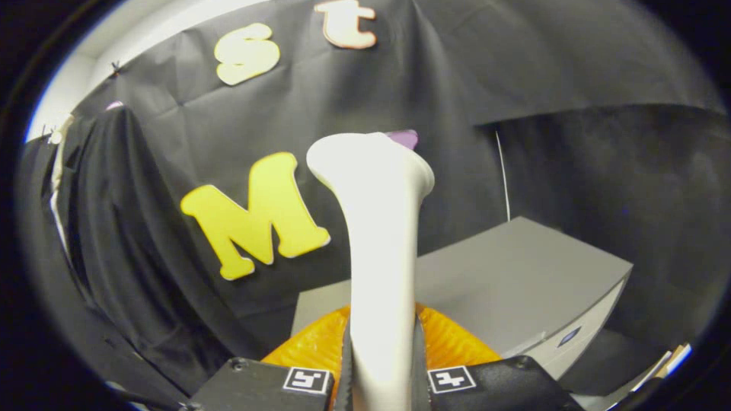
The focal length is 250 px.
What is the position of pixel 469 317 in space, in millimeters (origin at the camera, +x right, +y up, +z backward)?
(136, -172, -275)

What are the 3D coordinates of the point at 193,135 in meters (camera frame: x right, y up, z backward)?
(-0.498, 0.227, -0.545)

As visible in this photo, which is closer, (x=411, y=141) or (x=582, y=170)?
(x=582, y=170)

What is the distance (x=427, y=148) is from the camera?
2.364 ft

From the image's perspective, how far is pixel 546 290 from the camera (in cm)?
25.6

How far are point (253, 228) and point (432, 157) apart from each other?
58.3 centimetres

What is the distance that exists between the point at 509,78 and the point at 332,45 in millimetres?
515

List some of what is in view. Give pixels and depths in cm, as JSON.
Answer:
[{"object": "garment steamer", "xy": [381, 257], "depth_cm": 12.5}]

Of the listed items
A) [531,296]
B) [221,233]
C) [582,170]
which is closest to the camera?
[531,296]

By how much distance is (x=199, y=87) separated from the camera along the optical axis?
52.2 centimetres

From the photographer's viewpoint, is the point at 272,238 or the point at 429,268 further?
the point at 272,238

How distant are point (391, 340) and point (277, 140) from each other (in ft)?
2.10

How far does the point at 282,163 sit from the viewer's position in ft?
2.06

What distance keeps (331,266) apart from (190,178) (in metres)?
0.51

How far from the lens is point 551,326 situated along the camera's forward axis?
7.53 inches

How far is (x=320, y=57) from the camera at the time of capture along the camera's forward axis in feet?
1.93

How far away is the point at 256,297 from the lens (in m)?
0.66

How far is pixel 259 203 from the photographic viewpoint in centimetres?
62.5
